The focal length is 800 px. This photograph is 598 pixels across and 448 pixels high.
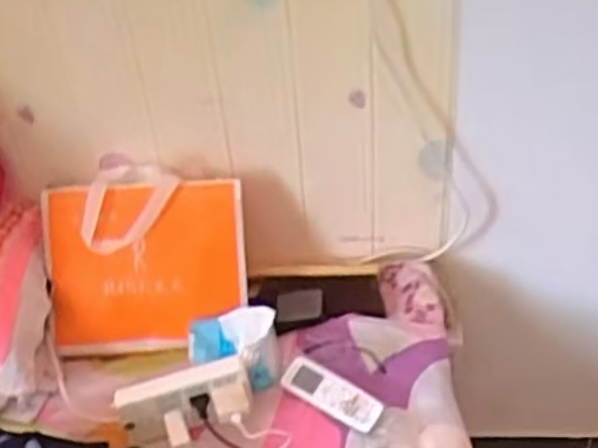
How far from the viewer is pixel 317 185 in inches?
50.67

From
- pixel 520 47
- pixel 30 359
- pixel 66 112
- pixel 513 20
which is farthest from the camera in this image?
pixel 66 112

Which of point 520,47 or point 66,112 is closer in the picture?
point 520,47

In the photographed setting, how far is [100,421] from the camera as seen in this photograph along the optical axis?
3.629 feet

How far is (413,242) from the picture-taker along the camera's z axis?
130.3cm

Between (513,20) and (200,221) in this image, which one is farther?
(200,221)

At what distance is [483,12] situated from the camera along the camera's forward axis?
72.6cm

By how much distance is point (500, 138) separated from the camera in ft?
3.435

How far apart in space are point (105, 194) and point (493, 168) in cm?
58.1

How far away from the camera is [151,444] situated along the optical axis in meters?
1.109

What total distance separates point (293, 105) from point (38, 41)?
40.8cm

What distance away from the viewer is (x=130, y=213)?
1.223 meters

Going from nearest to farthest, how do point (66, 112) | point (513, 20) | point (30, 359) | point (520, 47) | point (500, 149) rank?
1. point (513, 20)
2. point (520, 47)
3. point (500, 149)
4. point (30, 359)
5. point (66, 112)

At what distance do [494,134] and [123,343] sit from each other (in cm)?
64.2

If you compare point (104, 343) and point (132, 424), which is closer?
point (132, 424)

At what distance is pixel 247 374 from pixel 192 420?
0.328 feet

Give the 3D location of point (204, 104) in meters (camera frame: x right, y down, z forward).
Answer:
(-0.147, -0.185, 1.240)

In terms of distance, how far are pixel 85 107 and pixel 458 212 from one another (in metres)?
0.628

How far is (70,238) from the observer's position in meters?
1.216

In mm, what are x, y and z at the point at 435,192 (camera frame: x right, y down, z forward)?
(208, -48, 1220)

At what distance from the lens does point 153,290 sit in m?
1.234

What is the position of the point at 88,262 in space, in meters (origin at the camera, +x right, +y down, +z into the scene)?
(-0.320, 0.058, 1.216)

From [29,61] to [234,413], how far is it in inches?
25.42
